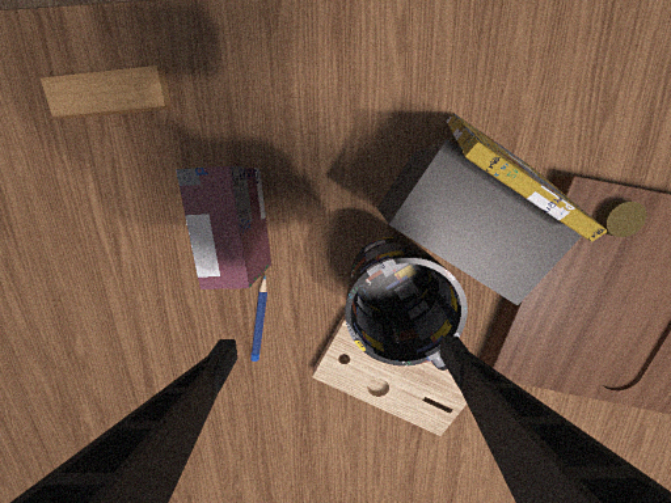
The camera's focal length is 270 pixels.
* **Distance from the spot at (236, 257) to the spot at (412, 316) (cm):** 13.9
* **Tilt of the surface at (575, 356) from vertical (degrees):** 90
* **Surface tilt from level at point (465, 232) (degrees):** 0
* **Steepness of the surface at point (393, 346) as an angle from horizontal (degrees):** 89
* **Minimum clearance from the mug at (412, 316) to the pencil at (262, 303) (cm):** 7.2
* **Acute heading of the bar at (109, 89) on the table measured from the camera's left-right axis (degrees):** 4
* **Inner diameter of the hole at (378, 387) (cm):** 2.0
